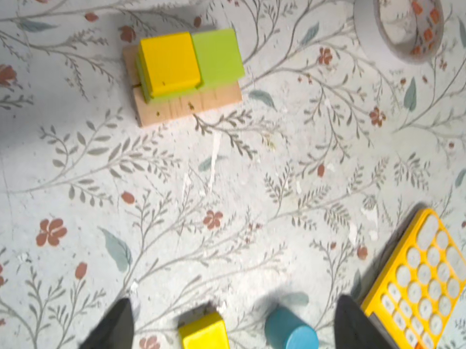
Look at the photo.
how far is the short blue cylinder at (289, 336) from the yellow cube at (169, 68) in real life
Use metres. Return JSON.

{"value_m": 0.19}

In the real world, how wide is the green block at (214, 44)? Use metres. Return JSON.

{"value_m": 0.03}

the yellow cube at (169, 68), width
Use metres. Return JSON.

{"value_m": 0.03}

